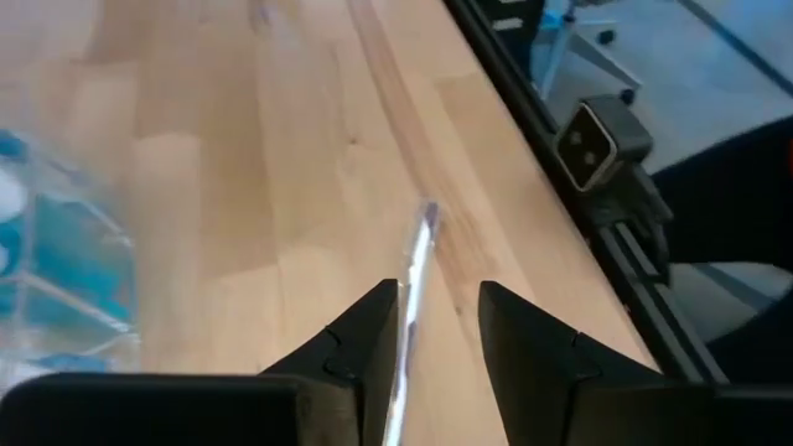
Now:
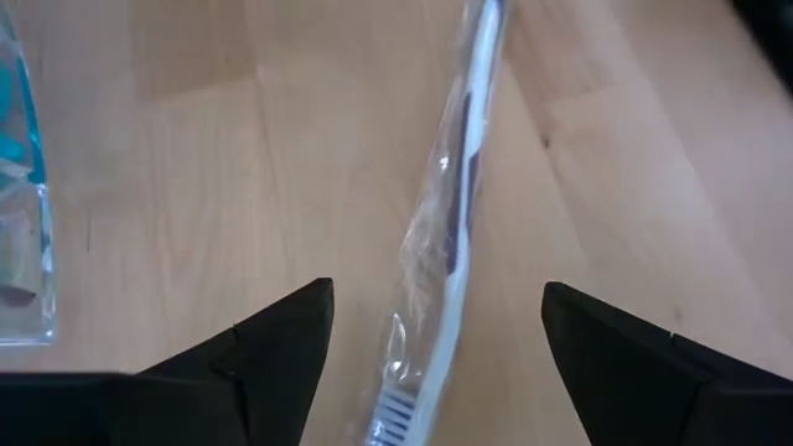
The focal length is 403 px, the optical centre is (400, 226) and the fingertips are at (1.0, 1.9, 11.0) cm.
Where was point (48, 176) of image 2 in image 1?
[140, 330]
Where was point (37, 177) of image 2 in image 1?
[133, 330]
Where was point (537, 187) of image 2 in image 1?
[452, 343]
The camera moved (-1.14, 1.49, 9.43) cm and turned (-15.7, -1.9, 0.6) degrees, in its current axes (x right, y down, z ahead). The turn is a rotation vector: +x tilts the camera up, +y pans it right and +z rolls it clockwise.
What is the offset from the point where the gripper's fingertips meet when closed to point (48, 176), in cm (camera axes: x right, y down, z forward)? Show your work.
Same point in image 1: (140, 330)
Lens distortion: small
With the camera's turn undone = (140, 330) rotated by (15.7, 1.9, -0.6) degrees = (167, 219)
Disparity in x = 167 − 48 = 119 px
Pixels from centre = 167 − 400 = -233 px
Depth = (focal length × move right − pixels from centre × move ahead) / disparity = (403 × (-1.14) − (-233) × 9.43) / 119 = (-459.42 − (-2197.19)) / 119 = 1737.77 / 119 = 14.6 cm
Right of the camera ≈ -12.9 cm
Down from the camera ≈ -1.9 cm
From the fingertips = (right, down, depth) − fingertips = (-12.9, -1.9, 14.6) − (1.0, 1.9, 11.0) = (-13.9, -3.8, 3.6) cm
Between the fingers? no
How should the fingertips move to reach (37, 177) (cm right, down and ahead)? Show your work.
Same point in image 1: (133, 330)
Lens distortion: small
With the camera's turn undone = (133, 330) rotated by (15.7, 1.9, -0.6) degrees = (160, 219)
Disparity in x = 160 − 37 = 123 px
Pixels from centre = 160 − 400 = -240 px
Depth = (focal length × move right − pixels from centre × move ahead) / disparity = (403 × (-1.14) − (-240) × 9.43) / 123 = (-459.42 − (-2263.2)) / 123 = 1803.78 / 123 = 14.7 cm
Right of the camera ≈ -13.4 cm
Down from the camera ≈ -1.8 cm
From the fingertips = (right, down, depth) − fingertips = (-13.4, -1.8, 14.7) − (1.0, 1.9, 11.0) = (-14.4, -3.7, 3.7) cm
Between the fingers? no
